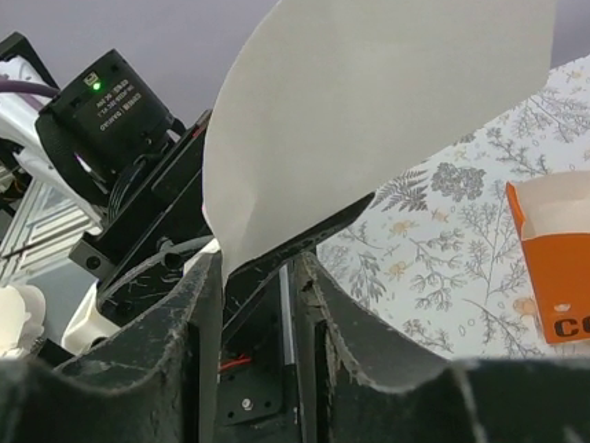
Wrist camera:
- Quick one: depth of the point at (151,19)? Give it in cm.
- 65.7 cm
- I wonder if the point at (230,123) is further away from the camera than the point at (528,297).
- no
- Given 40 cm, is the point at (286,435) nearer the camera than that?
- no
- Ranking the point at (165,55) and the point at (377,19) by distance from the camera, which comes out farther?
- the point at (165,55)
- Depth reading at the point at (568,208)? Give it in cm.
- 39.6 cm
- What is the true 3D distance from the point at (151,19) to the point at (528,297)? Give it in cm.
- 52.9 cm
